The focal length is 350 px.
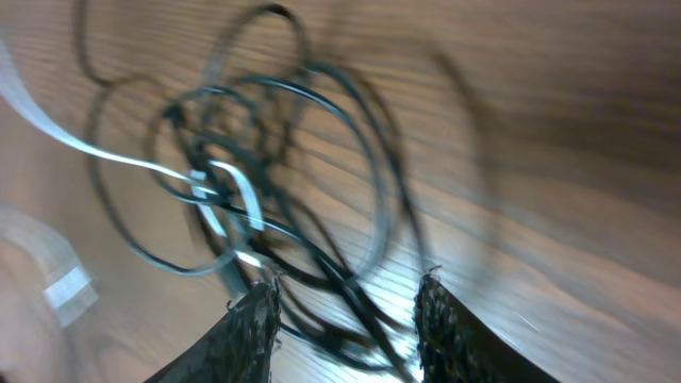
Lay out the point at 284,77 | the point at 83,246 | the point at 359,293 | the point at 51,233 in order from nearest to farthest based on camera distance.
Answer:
1. the point at 359,293
2. the point at 284,77
3. the point at 83,246
4. the point at 51,233

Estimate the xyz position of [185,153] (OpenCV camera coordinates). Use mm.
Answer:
(-121, -29, 275)

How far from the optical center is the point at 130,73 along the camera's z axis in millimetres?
318

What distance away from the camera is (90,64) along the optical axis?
356 millimetres

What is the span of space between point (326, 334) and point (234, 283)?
8.0 centimetres

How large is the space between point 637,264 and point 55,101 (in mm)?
535

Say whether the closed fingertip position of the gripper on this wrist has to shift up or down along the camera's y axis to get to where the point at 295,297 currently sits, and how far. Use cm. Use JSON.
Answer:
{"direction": "down", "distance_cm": 3.3}

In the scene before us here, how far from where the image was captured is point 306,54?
0.703 ft

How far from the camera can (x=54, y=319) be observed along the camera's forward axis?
0.397m

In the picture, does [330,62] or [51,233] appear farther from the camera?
[51,233]

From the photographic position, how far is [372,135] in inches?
7.53

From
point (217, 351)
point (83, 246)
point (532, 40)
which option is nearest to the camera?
point (217, 351)

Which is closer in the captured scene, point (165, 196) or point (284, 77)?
point (284, 77)

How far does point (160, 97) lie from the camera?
0.293m

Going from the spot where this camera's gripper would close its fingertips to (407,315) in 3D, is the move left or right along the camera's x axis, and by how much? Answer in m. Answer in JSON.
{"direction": "right", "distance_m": 0.037}

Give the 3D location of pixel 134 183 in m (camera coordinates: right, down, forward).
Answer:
(-0.185, -0.006, 0.313)

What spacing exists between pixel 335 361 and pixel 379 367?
0.028 m

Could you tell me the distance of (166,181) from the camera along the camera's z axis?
0.942 ft

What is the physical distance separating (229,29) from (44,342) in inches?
17.18

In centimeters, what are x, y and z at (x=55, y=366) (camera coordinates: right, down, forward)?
(-32.4, 20.3, 39.4)

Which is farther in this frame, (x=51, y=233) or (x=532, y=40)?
(x=51, y=233)

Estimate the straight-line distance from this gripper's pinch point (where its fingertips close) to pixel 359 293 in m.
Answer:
0.104

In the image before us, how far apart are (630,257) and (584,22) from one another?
3.83 inches

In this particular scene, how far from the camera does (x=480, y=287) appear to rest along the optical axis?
0.532 ft

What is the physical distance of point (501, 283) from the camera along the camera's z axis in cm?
15.8

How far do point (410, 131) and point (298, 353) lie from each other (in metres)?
0.152

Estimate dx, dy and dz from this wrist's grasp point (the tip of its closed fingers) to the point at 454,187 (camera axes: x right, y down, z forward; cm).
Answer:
(5.8, -3.6, 7.4)
